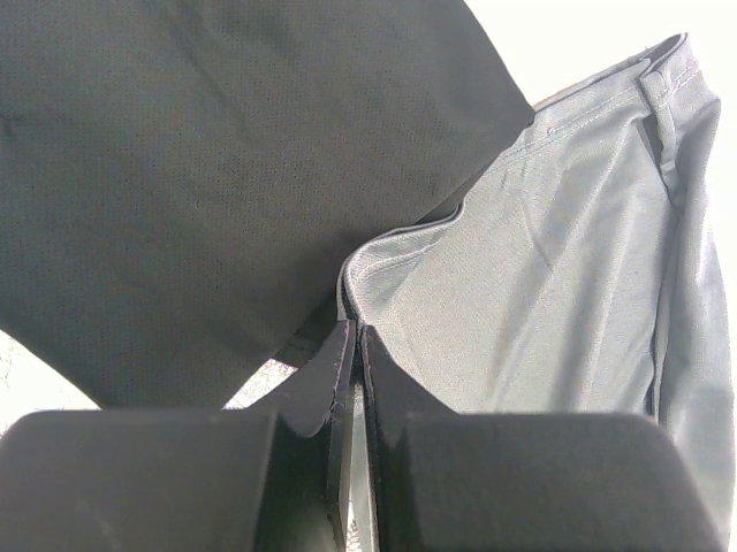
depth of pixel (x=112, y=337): 6.5 inches.
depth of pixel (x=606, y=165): 11.8 inches.
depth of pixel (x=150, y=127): 6.4 inches.
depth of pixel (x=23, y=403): 7.8 inches.
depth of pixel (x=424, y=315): 10.4 inches.
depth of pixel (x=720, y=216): 13.4 inches.
